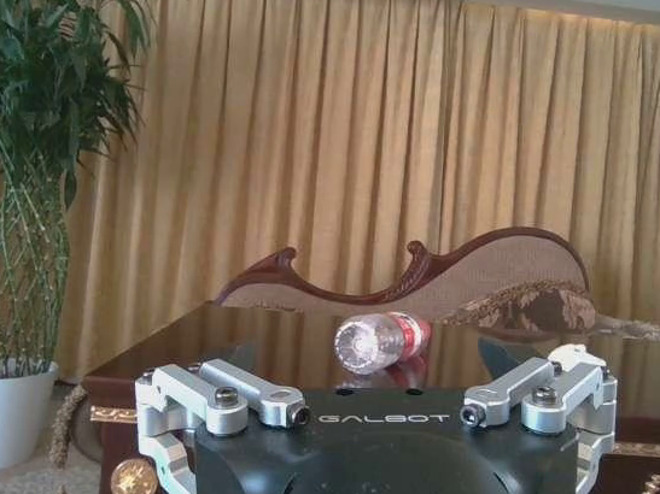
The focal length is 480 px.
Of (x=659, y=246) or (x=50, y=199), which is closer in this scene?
(x=50, y=199)

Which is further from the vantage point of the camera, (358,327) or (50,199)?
(50,199)

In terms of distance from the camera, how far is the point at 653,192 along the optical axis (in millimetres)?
2760

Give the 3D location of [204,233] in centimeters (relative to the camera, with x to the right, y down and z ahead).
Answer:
(-68.5, -7.7, 262.0)

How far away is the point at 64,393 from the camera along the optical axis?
2.533 metres

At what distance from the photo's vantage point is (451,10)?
2.641 m

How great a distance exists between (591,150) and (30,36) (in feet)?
9.236

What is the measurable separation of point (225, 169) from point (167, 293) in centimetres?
75.1

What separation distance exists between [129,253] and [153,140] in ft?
2.052

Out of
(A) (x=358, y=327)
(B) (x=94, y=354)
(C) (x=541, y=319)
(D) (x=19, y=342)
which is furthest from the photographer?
(B) (x=94, y=354)

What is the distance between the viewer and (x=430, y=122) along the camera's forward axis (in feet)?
8.547

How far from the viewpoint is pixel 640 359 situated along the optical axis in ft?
2.284

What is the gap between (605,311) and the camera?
2.647 metres

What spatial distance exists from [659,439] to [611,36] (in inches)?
117.22

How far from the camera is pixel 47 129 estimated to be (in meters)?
1.826

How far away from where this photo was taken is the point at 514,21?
2690 millimetres

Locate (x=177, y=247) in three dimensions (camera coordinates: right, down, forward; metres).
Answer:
(-0.831, 0.002, 2.626)

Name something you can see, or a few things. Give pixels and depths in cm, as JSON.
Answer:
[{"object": "bottle", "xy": [380, 340], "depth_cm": 51.4}]
